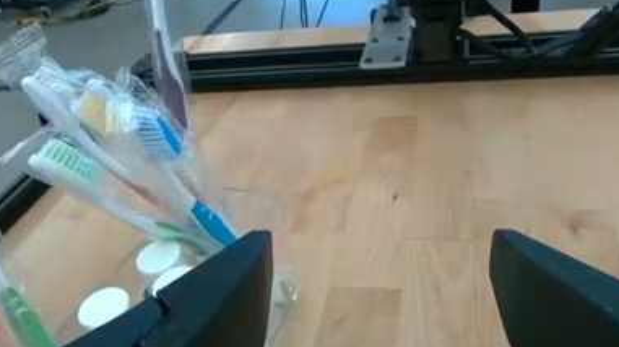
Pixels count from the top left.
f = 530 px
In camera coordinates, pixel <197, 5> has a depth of 146.0 inches.
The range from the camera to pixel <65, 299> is 15.4 inches.
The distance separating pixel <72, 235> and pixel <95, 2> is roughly 161.8 inches.
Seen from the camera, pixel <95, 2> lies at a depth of 159.3 inches.
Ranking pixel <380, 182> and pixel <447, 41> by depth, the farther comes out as pixel <447, 41>.
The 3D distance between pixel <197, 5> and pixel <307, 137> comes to 137.4 inches.
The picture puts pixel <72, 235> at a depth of 17.7 inches.
